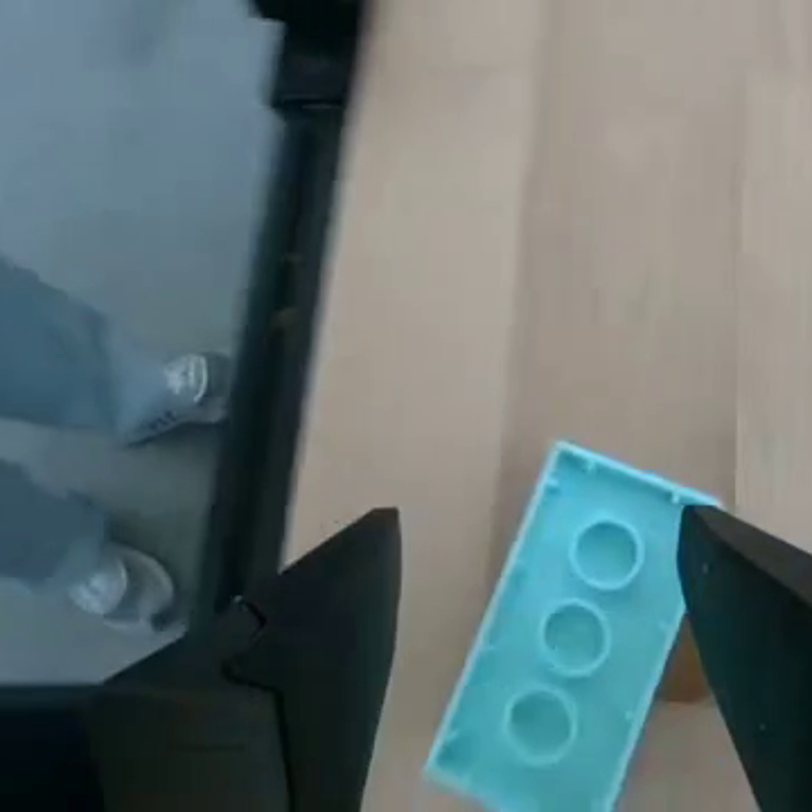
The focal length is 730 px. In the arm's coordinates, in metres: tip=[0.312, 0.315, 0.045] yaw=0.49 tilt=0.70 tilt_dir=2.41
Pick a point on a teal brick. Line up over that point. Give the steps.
Teal brick: at (560, 632)
Spot straight below the gripper: (564, 552)
Offset right in the image ≈ -0.001 m
Offset up in the image ≈ -0.014 m
Image right, in the arm's axes = (cos(yaw), sin(yaw)) = (cos(0.49), sin(0.49)) = (0.882, 0.471)
Image up, in the arm's axes = (-sin(yaw), cos(yaw)) = (-0.471, 0.882)
Move = offset right × image right + offset up × image up = -0.001 × (0.882, 0.471) + (-0.014) × (-0.471, 0.882) = (0.006, -0.013) m
Target = tip + move = (0.312, 0.315) + (0.006, -0.013) = (0.318, 0.302) m
Length of the move = √(0.006² + (-0.013)²) = 0.014 m
Already lined up (within 0.02 m)? 0.014 < 0.02, so yes
